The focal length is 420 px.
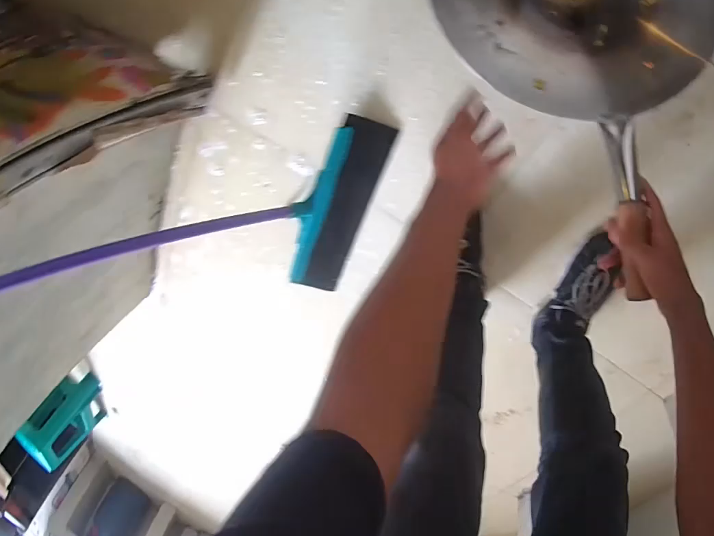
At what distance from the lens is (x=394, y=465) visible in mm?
256

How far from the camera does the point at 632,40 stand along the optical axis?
0.407 meters

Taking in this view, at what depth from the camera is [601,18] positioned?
1.366 feet

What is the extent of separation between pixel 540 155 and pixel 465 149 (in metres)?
0.297

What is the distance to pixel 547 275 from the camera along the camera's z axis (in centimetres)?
74.9

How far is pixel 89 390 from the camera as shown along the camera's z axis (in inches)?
65.56

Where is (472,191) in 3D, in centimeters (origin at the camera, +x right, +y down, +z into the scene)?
(11.8, -8.0, 42.0)

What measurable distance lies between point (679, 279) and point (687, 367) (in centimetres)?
9.6

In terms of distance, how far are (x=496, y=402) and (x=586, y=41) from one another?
0.830 metres

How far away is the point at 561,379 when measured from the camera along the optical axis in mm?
544

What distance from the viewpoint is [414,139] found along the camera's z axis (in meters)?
0.709

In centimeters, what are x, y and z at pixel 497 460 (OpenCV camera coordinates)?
(37.2, 52.9, 102.0)

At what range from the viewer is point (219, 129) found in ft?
2.706

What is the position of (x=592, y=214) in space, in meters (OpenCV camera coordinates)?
(0.412, -0.102, 0.659)

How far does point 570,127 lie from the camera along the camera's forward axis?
0.610 m
